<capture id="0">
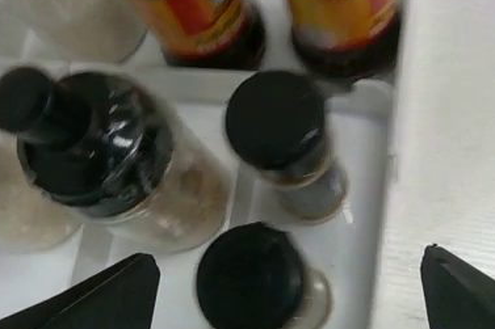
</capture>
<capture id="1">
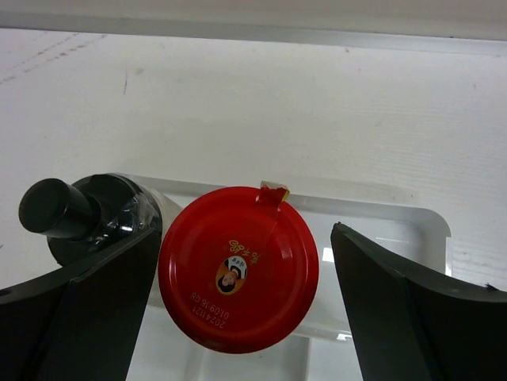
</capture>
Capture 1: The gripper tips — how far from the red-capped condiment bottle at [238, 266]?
2.9 centimetres
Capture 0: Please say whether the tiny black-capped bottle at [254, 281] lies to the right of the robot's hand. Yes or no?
No
